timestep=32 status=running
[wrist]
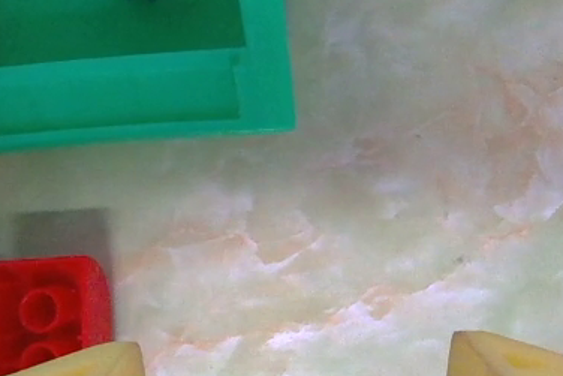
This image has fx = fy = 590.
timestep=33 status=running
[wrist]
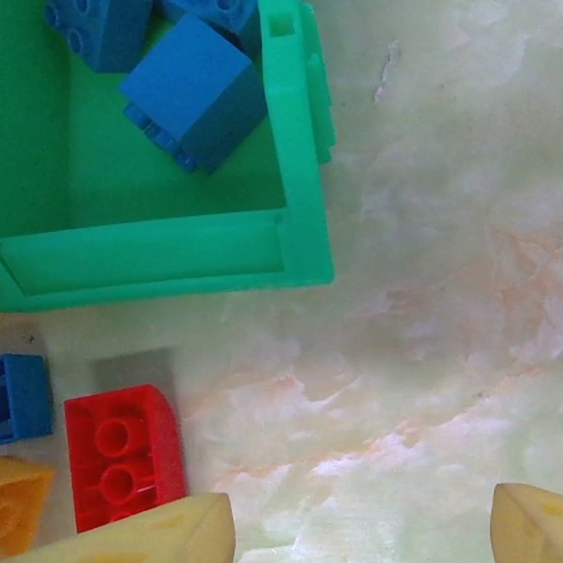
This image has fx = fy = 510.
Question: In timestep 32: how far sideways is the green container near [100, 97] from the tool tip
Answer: Left 53 millimeters.

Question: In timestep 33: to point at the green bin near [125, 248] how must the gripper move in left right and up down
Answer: Left 74 millimeters / up 23 millimeters.

